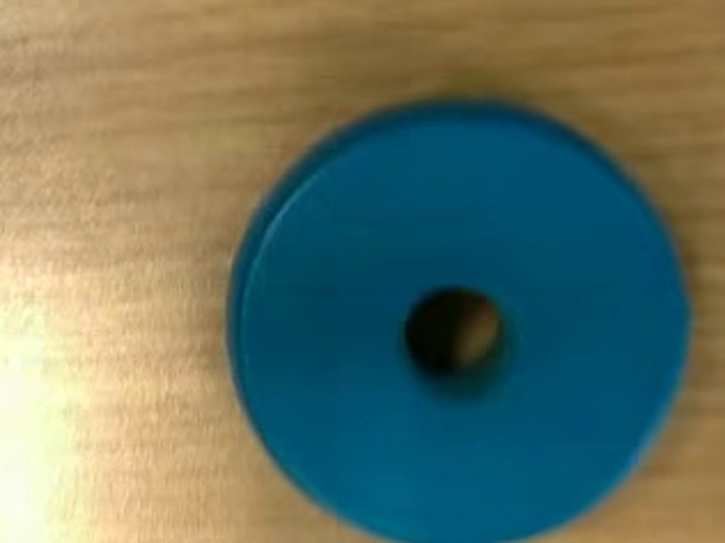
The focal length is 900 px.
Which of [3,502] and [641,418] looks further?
[3,502]

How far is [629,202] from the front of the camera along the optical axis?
12.3cm

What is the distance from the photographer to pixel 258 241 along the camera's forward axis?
12.5cm

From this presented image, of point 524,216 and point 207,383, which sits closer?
point 524,216

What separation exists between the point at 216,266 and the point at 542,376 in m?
0.05

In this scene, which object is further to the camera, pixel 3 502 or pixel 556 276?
pixel 3 502

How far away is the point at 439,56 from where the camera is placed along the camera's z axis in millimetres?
139

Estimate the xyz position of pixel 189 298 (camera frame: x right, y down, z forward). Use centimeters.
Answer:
(-2.8, 0.4, 14.5)

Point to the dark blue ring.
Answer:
[567, 399]

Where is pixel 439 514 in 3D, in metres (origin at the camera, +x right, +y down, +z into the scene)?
(0.011, 0.035, 0.130)

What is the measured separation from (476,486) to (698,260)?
5.1 cm

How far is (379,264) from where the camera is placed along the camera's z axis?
0.408 feet

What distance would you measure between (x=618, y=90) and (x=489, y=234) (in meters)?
0.04

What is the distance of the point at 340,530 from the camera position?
0.495 ft

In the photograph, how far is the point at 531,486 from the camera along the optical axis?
0.13 metres

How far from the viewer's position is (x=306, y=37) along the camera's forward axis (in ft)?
0.45

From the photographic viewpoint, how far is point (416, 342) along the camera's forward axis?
13.9 cm

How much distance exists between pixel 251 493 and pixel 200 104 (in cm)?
6.5
